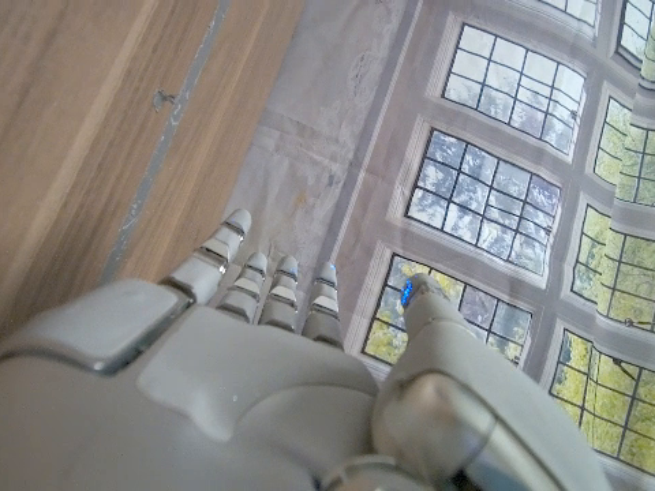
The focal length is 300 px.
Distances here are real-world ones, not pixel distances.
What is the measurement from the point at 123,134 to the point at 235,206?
31.7 centimetres

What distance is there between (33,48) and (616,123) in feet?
3.021

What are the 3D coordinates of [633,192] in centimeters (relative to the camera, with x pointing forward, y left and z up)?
(69.6, -62.3, 9.8)

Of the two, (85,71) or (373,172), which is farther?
(373,172)

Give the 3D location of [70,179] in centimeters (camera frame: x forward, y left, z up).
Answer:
(16.0, 14.7, 3.5)

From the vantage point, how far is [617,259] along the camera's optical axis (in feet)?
2.197

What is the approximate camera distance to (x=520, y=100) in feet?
2.064

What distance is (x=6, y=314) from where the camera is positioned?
0.468ft

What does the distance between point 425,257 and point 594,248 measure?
0.351 meters

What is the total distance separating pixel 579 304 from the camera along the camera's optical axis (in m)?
0.600

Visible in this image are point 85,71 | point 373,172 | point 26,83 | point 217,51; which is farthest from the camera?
point 373,172

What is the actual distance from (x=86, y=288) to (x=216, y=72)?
0.741ft

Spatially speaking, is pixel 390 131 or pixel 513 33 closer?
pixel 390 131

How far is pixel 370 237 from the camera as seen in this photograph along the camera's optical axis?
1.733ft

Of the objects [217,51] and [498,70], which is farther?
[498,70]

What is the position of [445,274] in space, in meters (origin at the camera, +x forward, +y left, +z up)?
(0.541, -0.198, -0.047)

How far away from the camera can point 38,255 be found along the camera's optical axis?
0.153 m

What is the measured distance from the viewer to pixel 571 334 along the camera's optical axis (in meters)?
0.584

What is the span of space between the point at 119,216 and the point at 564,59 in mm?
830

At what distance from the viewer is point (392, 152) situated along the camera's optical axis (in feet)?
1.847

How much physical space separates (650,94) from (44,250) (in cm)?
106.5

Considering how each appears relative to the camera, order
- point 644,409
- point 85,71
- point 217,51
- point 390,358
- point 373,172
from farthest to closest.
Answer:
point 644,409 → point 373,172 → point 390,358 → point 217,51 → point 85,71

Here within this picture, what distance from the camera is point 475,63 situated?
2.054 ft
